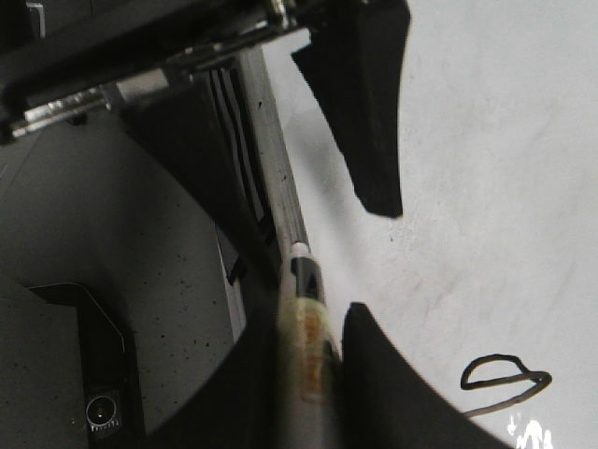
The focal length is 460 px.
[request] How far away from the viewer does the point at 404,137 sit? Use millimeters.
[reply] I'd say 286 millimeters.
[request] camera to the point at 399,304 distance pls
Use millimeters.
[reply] About 266 millimeters from the camera.
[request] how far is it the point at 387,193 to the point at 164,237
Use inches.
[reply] approx 44.8 inches
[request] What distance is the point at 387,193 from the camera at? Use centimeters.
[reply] It's roughly 16.5 centimeters from the lens.
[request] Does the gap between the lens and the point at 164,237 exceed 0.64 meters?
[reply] Yes
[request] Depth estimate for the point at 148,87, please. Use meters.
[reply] The point at 148,87 sits about 0.118 meters away.
